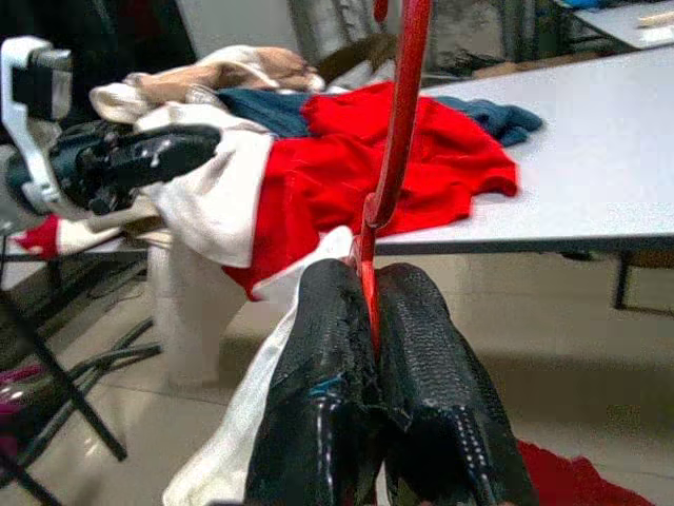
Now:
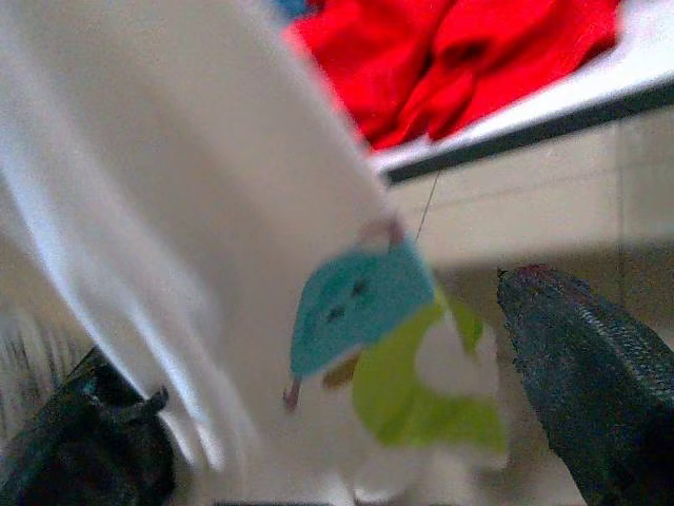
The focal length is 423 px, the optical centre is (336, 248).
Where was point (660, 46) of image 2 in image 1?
[488, 224]
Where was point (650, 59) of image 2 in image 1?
[483, 228]
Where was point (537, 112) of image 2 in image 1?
[433, 238]
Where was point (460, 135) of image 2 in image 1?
[393, 239]
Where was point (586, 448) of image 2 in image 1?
on the gripper
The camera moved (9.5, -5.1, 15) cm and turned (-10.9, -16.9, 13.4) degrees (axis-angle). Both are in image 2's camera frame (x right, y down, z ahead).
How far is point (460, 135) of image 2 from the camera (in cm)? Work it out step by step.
Match in image 1: (393, 239)
Lens distortion: small
Without the rotation = (393, 239) rotated by (10.9, 16.9, -13.4) degrees = (518, 122)
Disparity in x = 518 − 460 = 58 px
Pixels from centre = 518 − 336 = 182 px
Depth = (focal length × move right − pixels from centre × move ahead) ÷ disparity = (423 × 9.5 − 182 × 15) ÷ 58 = (4018.5 − 2730) ÷ 58 = 1288.5 ÷ 58 = 22.2 cm
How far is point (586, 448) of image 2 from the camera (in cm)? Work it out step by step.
Match in image 1: it moves with the camera, so can't triangulate
Depth ≈ 6.9 cm
